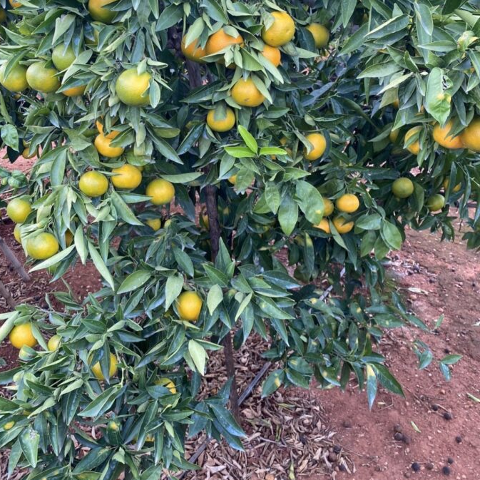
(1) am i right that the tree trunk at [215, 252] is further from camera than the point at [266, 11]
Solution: Yes
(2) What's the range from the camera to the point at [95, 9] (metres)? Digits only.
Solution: 0.92
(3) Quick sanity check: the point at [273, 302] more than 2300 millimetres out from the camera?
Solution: No
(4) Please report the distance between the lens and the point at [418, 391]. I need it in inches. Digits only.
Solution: 72
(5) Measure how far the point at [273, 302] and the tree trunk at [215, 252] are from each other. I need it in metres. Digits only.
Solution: 0.30
